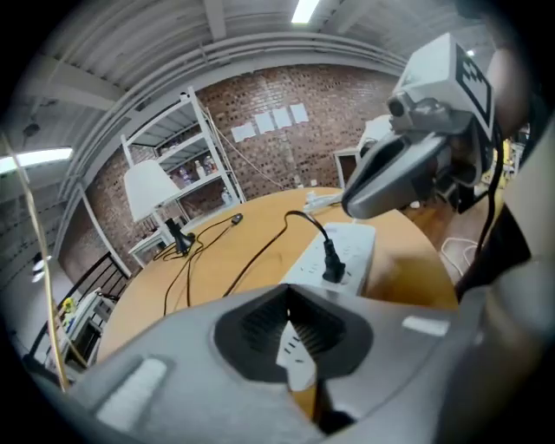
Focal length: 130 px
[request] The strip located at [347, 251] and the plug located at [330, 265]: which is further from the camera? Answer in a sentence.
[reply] Of the pair the strip located at [347, 251] and the plug located at [330, 265], the one farther out is the strip.
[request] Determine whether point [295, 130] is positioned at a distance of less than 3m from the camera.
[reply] Yes.
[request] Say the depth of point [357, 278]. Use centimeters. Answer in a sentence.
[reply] Along the camera's viewing axis, point [357, 278] is 11.5cm out.
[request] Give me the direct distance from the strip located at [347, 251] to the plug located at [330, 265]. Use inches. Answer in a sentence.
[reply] From the strip located at [347, 251] to the plug located at [330, 265] it is 1.9in.
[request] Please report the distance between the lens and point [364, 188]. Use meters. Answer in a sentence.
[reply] The distance between the lens and point [364, 188] is 0.094m.
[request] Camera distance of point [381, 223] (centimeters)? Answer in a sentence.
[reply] The distance from the camera to point [381, 223] is 20.8cm.
